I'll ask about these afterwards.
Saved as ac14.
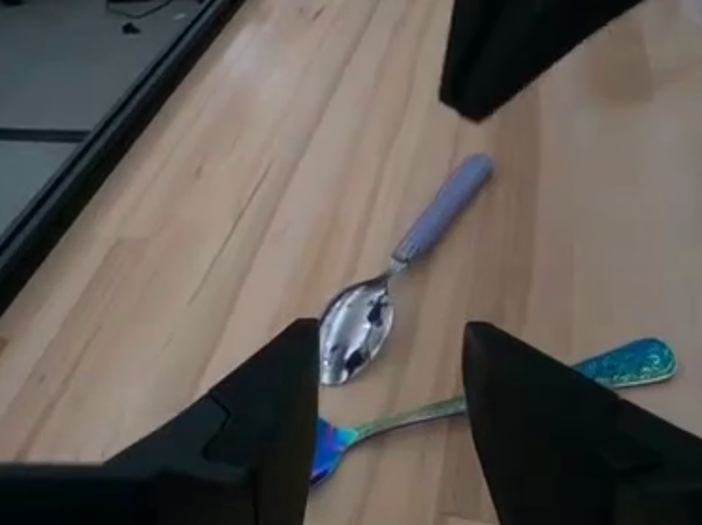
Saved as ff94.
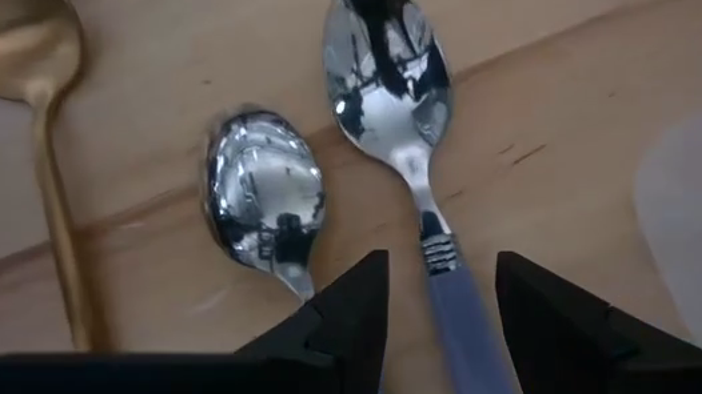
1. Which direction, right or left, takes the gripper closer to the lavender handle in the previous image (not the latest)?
Right
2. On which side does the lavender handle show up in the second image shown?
Right
